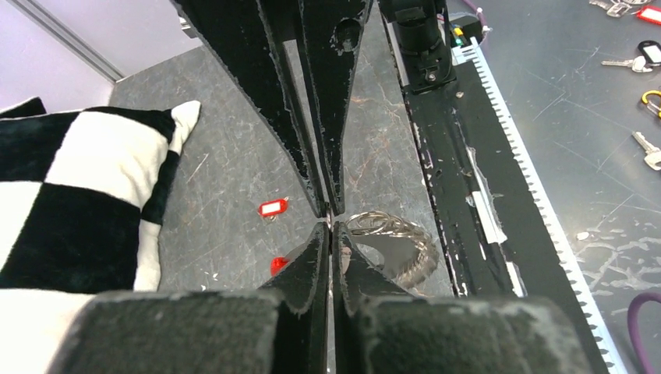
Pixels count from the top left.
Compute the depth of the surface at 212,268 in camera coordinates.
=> 51.3 cm
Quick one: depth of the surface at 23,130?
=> 52.0 cm
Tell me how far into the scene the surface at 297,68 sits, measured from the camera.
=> 10.1 cm
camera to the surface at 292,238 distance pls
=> 48.9 cm
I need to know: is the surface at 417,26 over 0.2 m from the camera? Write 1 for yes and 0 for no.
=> 1
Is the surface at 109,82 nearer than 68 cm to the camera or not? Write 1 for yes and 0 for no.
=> 0
